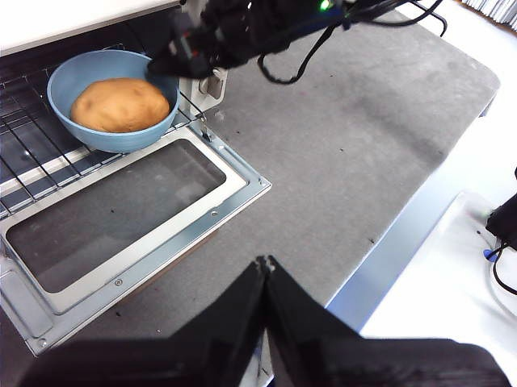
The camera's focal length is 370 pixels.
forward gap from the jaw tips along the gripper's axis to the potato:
275 mm.
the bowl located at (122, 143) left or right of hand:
Left.
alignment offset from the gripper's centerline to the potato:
147 mm left, 24 mm up.
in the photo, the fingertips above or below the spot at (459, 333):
Above.
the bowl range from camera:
366 mm.
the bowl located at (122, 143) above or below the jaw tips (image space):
Above.
